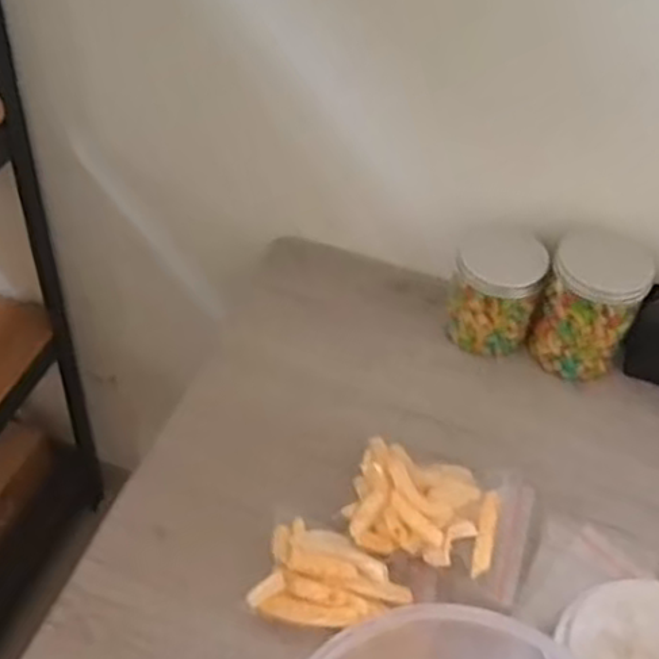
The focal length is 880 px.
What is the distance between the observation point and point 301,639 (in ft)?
2.274

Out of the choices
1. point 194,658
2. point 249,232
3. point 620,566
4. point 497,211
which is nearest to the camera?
point 194,658

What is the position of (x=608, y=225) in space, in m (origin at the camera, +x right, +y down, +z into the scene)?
(0.268, -0.100, 0.852)

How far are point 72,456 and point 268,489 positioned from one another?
0.786m

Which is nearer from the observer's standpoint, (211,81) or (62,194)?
(211,81)

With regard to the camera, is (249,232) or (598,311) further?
(249,232)

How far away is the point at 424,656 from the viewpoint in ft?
2.215

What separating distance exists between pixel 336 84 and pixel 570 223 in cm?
27.0

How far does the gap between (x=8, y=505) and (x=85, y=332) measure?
1.053 feet

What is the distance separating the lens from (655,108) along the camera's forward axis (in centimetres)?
78.5

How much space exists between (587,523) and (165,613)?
0.368 meters

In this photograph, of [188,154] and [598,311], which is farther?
[188,154]

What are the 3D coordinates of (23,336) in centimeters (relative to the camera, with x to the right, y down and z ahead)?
(-44.0, 1.0, 125.2)

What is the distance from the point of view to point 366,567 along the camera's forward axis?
70.4cm

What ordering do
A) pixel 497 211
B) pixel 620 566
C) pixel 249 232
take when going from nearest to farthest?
pixel 620 566 < pixel 497 211 < pixel 249 232

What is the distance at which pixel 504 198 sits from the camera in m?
0.881

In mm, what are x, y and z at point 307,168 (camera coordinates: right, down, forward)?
(-23, -172, 933)

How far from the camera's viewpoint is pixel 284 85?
882 millimetres

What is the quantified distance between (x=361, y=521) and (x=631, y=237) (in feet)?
1.244

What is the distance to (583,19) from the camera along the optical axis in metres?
0.783

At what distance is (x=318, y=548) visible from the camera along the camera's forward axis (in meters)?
0.704

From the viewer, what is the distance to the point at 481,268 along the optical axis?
916mm

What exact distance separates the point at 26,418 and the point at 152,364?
271 millimetres
